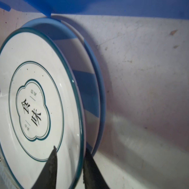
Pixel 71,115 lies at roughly ten centimetres from the camera.
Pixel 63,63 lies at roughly eight centimetres from the camera.
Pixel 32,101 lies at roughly fourteen centimetres from the camera.
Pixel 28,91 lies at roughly thirteen centimetres from the camera.
